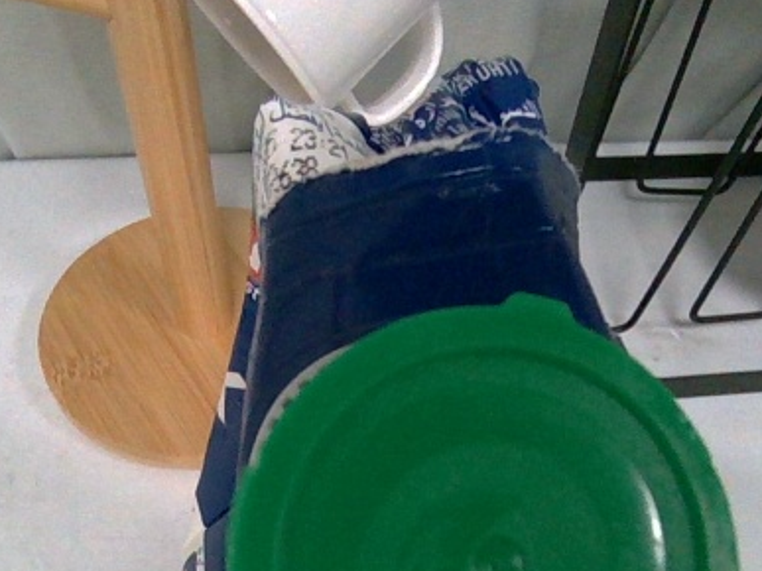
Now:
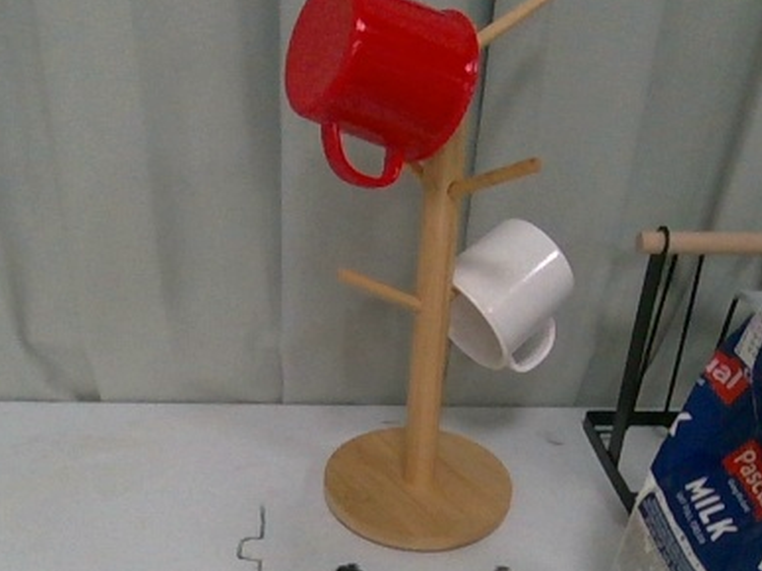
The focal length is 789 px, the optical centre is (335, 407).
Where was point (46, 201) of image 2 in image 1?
out of view
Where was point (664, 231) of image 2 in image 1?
out of view
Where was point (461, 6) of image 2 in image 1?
out of view
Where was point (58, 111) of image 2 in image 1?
out of view
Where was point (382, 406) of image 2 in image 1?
hidden
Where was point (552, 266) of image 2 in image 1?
out of view
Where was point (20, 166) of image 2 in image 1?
out of view
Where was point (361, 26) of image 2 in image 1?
out of view
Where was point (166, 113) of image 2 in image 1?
out of view
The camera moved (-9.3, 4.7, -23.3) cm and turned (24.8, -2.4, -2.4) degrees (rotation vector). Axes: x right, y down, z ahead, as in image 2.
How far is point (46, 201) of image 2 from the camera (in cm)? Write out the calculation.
Match in image 1: out of view, so can't triangulate
Depth by eye ~ 50.9 cm
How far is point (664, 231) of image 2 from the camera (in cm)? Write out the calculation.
Match in image 1: out of view, so can't triangulate
Depth by eye ~ 46.4 cm
